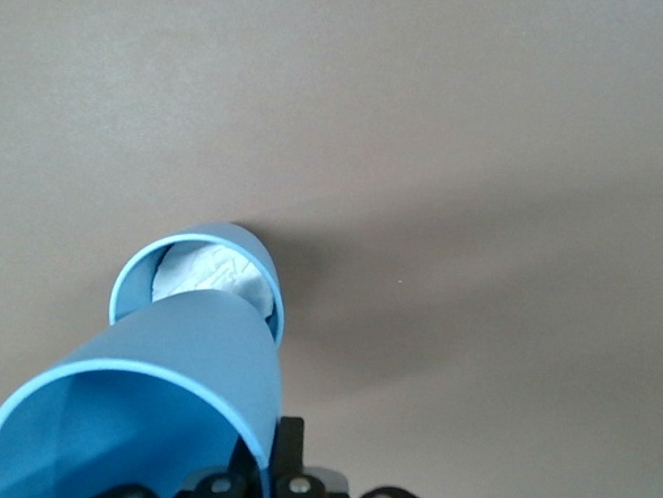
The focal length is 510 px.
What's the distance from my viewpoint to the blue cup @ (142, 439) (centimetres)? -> around 18.5 cm
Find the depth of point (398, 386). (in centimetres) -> around 35.3 cm
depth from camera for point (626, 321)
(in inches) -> around 14.0 in
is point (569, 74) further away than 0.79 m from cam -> no
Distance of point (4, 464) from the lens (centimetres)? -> around 12.7 cm
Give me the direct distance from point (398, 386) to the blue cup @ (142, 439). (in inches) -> around 8.1 in
